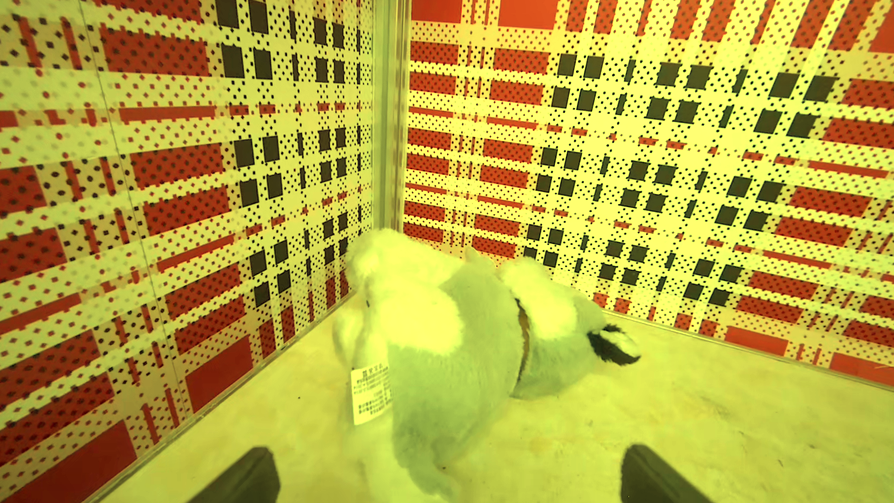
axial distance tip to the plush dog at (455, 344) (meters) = 0.113
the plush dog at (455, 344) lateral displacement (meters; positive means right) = 0.006
